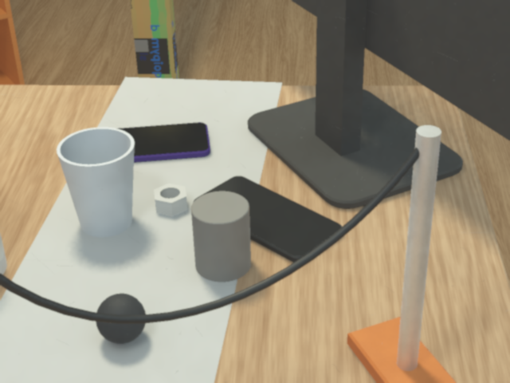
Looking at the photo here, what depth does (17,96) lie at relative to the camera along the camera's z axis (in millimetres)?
1140

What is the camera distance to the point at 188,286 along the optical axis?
81.4 cm

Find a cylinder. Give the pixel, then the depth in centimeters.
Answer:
(221,236), 78.8 centimeters

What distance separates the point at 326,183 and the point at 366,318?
20.1cm

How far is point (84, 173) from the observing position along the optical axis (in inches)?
32.62

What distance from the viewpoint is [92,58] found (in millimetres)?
2677

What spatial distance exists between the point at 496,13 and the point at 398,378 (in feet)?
1.00

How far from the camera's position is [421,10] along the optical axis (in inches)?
32.26

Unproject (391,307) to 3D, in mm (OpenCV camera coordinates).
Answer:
(120, 102, 783)

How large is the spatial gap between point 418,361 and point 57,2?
8.572 ft

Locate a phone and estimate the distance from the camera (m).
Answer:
(280, 219), 0.884 m

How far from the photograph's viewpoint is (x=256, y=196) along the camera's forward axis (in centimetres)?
91.9

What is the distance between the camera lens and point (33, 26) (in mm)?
2894

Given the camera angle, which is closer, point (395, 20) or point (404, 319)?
point (404, 319)

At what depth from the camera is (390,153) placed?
0.98 metres

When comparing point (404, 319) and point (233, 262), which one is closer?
point (404, 319)

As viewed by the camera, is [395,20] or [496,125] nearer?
[496,125]

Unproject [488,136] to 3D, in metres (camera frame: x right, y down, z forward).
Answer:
(0.582, -0.136, 2.231)

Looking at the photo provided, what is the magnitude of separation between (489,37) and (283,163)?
310 mm
